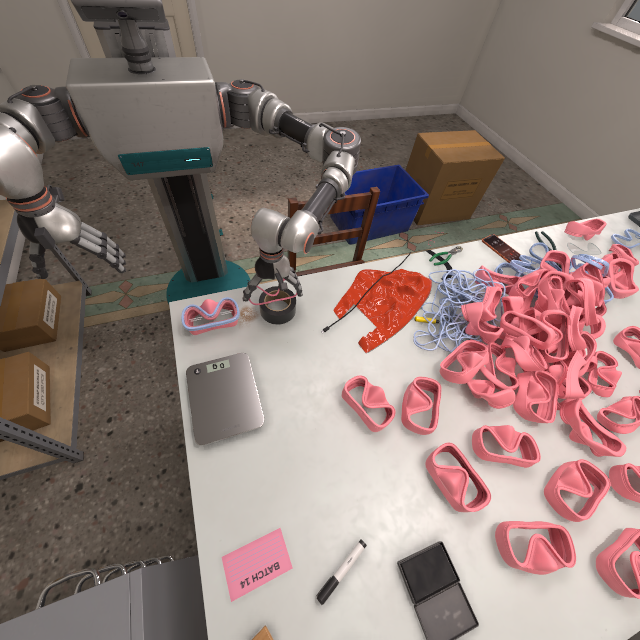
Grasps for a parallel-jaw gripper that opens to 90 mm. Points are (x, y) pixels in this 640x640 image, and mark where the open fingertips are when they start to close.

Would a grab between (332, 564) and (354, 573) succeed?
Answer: Yes

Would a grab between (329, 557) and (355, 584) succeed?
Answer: Yes

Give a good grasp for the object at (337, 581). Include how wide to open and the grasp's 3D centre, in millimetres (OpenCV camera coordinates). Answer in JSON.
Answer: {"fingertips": [[335, 561], [350, 580]], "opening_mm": 42, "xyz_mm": [47, 517, 648]}

